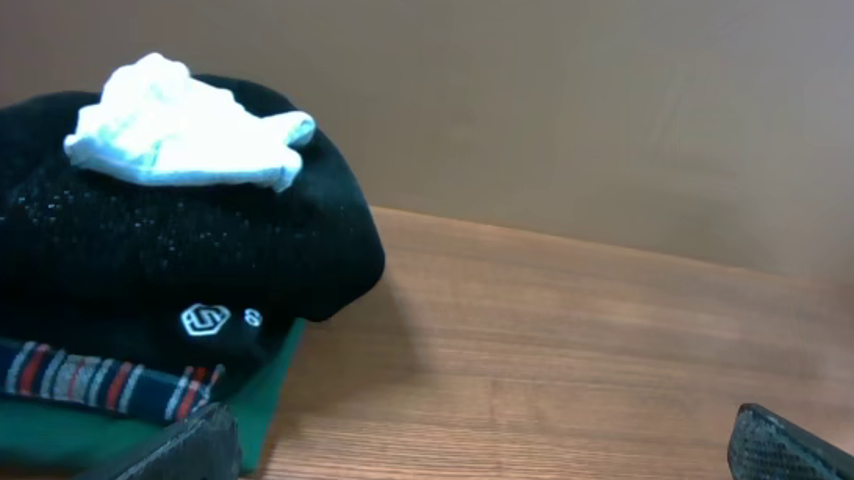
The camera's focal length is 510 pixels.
[request] How far must the jaws travel forward to reach the level of the black garment @ <107, 243>?
[A] 0.319m [B] 0.146m [C] 0.031m [D] 0.067m
[reply] B
[request] How much reach is still needed along the approach axis to get level with the striped cloth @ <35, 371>?
[A] 0.131m [B] 0.053m [C] 0.083m
[reply] A
[request] Quick one: lateral offset from the jaws to the black garment @ <107, 243>?
[A] left 0.182m [B] right 0.182m
[reply] A
[request] L/R offset to the striped cloth from the tips?
[A] right 0.230m [B] left 0.230m
[reply] B
